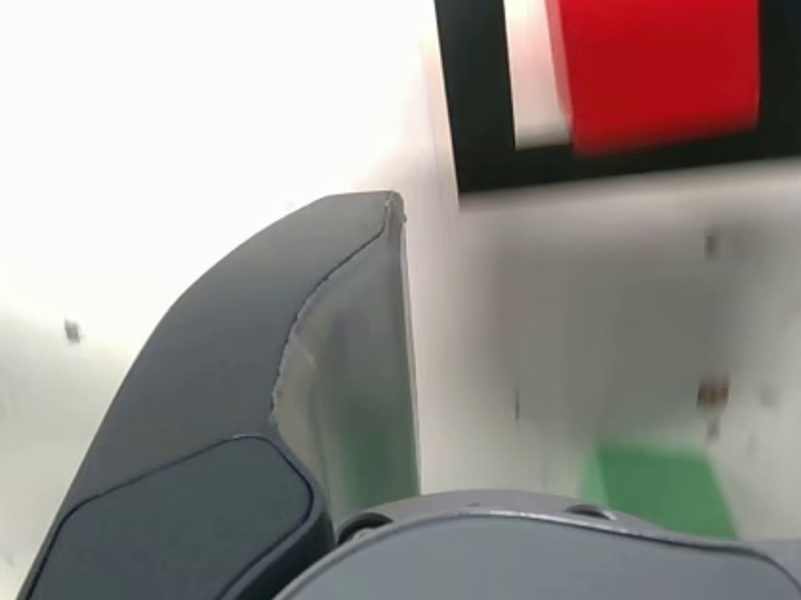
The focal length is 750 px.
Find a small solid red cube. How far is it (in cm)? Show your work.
Location: (651, 10)
Opposite edges: (554, 51), (758, 22)
Size in the image = √((758 − 554)² + (51 − 22)²) = 206 px
True size ≈ 4.3 cm
Distance = focal length × true size ÷ size in the image = 750 × 4.3 ÷ 206 = 15.7 cm
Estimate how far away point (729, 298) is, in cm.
22.7
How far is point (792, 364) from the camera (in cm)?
23.6
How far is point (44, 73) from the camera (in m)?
0.215
